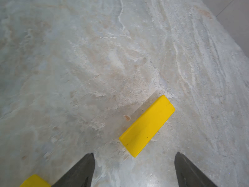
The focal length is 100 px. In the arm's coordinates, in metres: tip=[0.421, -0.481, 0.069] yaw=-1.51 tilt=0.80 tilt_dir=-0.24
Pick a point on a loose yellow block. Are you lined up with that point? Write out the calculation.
Loose yellow block: pixel (147, 126)
Where the gripper would land if lowered straight down: (126, 149)
Gap right in the picture ≈ 0.030 m
Gap up in the picture ≈ 0.027 m
Picture right, in the arm's axes = (cos(yaw), sin(yaw)) = (cos(-1.51), sin(-1.51)) = (0.061, -0.998)
Picture up, in the arm's axes = (-sin(yaw), cos(yaw)) = (0.998, 0.061)
Move = gap right * picture right + gap up * picture up = 0.030 * (0.061, -0.998) + 0.027 * (0.998, 0.061) = (0.029, -0.028) m
Goal = tip + move = (0.421, -0.481) + (0.029, -0.028) = (0.450, -0.509) m
Length of the move = sqrt(0.029^2 + (-0.028)^2) = 0.040 m
Lined up (within 0.02 m)? 0.040 >= 0.02, so no
